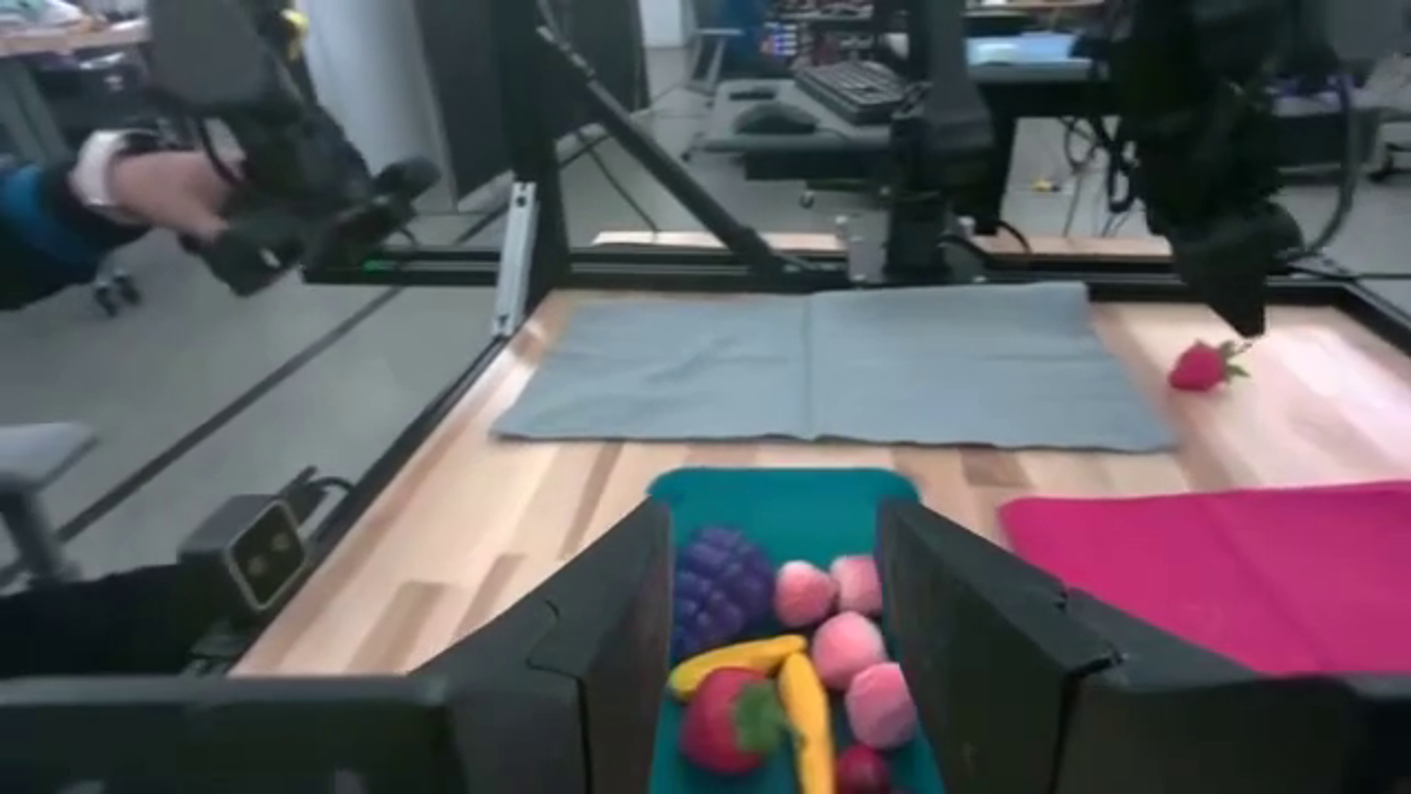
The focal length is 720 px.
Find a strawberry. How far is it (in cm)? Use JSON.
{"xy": [737, 724], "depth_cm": 26.6}
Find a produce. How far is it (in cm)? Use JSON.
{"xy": [757, 653], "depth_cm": 31.3}
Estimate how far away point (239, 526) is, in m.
0.34
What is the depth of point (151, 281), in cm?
305.8
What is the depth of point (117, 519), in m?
1.68
